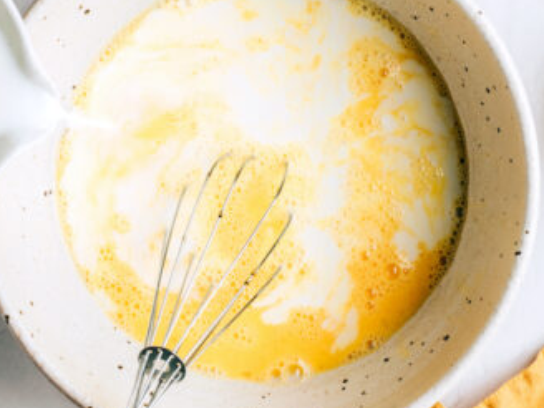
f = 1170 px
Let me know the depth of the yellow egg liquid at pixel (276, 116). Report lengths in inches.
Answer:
20.6 in
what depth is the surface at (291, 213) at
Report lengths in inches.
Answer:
20.6 in
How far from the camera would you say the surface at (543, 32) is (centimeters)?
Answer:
54.7 cm
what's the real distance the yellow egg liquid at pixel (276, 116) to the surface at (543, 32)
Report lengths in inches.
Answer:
5.3 in
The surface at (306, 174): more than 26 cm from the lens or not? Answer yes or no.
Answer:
yes
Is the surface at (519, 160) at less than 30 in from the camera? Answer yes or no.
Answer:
yes
